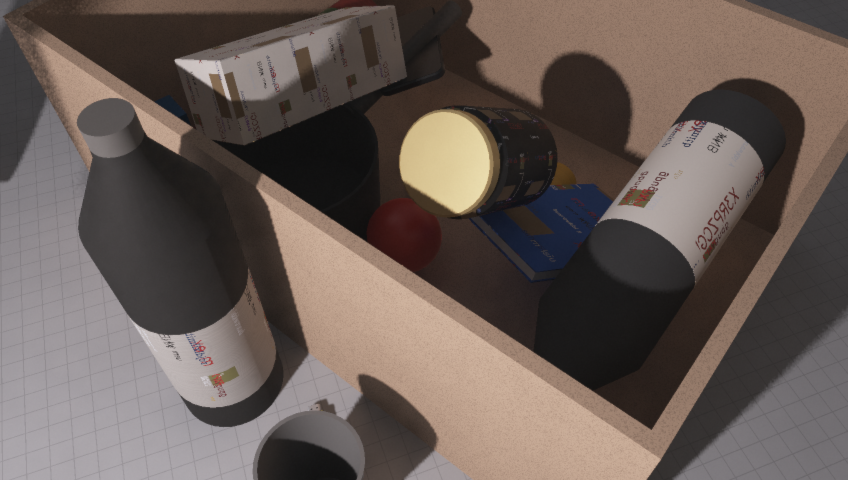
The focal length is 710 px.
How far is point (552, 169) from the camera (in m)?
0.59
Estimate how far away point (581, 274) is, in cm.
51.0
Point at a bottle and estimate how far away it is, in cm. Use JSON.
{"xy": [176, 267], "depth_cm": 42.2}
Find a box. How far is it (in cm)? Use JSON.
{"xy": [291, 72], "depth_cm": 60.1}
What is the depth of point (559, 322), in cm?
50.0
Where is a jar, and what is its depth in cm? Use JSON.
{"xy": [477, 160], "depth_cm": 49.8}
